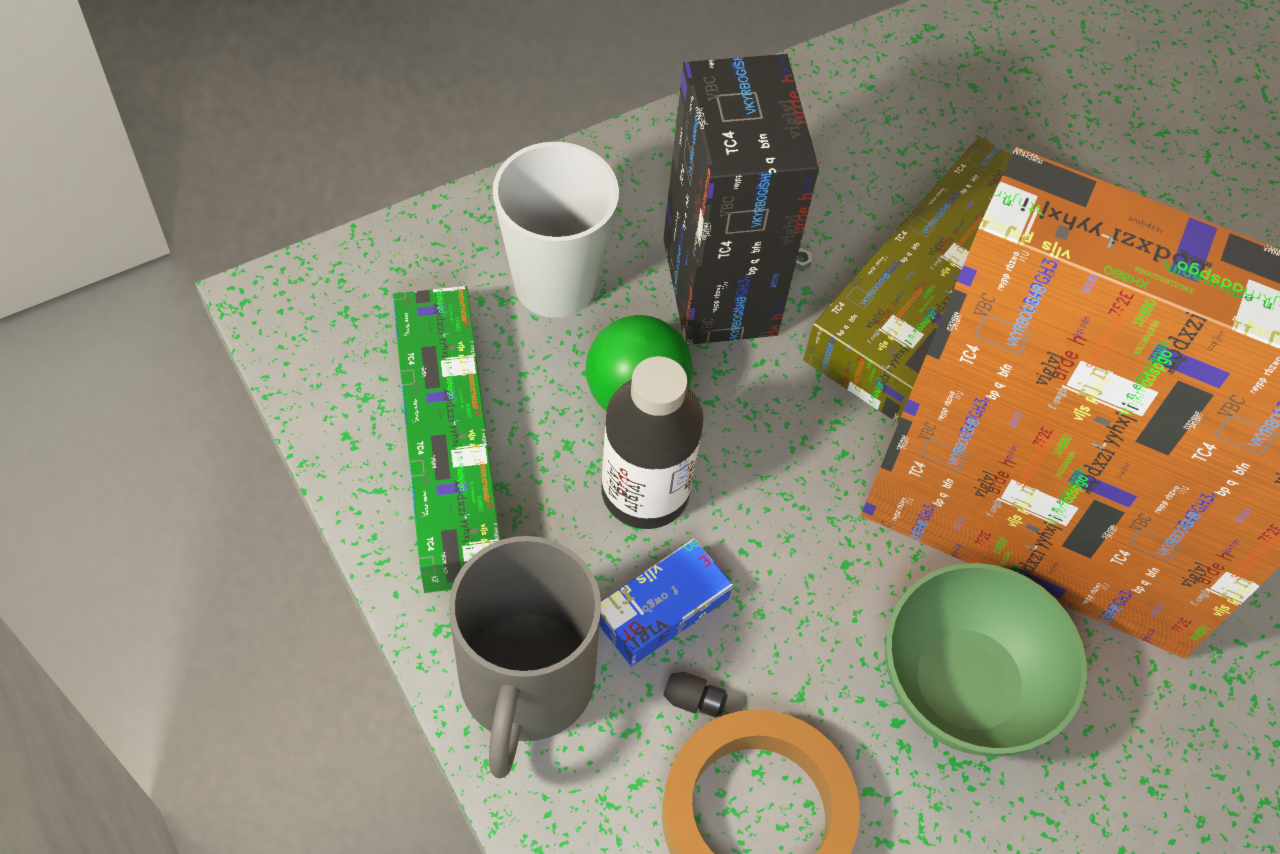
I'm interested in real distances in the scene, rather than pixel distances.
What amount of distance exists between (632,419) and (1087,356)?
248 mm

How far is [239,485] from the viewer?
1.914m

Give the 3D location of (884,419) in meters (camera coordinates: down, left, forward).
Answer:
(-0.005, -0.157, 0.952)

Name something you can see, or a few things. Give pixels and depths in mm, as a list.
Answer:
- plug [695, 694]: 832 mm

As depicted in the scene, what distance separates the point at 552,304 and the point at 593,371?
7.8cm

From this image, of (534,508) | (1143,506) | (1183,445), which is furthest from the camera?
(534,508)

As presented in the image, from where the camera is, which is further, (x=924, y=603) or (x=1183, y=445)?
(x=924, y=603)

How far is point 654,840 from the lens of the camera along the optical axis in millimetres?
810

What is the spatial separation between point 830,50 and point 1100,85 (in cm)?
20.3

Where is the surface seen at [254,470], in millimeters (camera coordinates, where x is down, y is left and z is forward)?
(56, 501, 1926)

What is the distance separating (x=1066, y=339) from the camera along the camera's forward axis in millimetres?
698

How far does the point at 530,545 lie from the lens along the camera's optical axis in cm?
78.5

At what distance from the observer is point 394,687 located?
179.1 cm

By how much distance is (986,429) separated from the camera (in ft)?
2.573

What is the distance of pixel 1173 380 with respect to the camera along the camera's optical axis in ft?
2.256

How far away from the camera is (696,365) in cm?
96.4

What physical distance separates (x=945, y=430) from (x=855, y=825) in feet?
0.714
